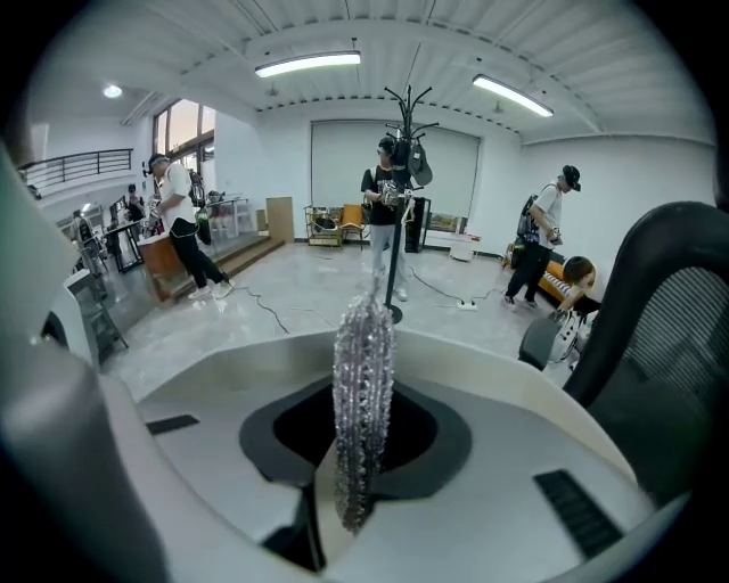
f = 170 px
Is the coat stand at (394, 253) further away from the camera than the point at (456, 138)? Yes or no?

No

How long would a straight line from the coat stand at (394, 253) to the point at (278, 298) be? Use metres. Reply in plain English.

The 3D distance between the coat stand at (394, 253) and the point at (278, 298) comes to 1.27 m.

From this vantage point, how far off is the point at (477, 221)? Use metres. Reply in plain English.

In this image, the depth of the point at (477, 221) is roughly 3.22 m.

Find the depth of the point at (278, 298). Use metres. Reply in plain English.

The picture puts the point at (278, 298) at a depth of 1.70 m.

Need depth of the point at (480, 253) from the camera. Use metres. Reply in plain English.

From the lens, the point at (480, 253) is about 3.48 m away.

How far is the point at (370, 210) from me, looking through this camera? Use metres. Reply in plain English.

The point at (370, 210) sits 1.62 m from the camera.

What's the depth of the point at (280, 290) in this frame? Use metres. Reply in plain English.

The distance from the camera to the point at (280, 290) is 1.84 m.

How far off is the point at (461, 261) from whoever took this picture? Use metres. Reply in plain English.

From the lens, the point at (461, 261) is about 3.02 m away.

